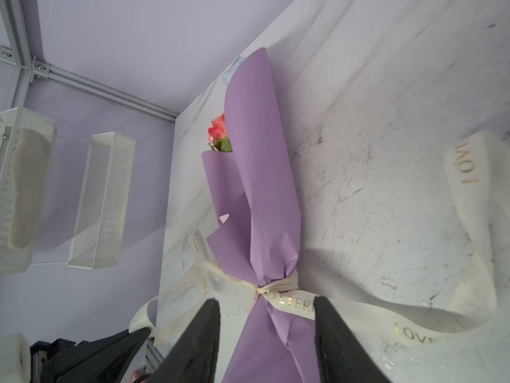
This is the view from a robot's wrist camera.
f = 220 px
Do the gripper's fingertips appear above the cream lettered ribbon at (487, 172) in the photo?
No.
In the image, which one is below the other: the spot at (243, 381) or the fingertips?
The spot at (243, 381) appears below the fingertips in the image.
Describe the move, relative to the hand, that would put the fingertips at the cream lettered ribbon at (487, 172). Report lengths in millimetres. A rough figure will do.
182 mm to the right, 19 mm up and 95 mm forward to reach the cream lettered ribbon at (487, 172).
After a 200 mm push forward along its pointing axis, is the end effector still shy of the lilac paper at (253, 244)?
no
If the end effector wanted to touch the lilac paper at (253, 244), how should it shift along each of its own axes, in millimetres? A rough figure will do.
The hand-frame displacement from the fingertips to the lilac paper at (253, 244) is 8 mm to the left, 71 mm down and 121 mm forward.
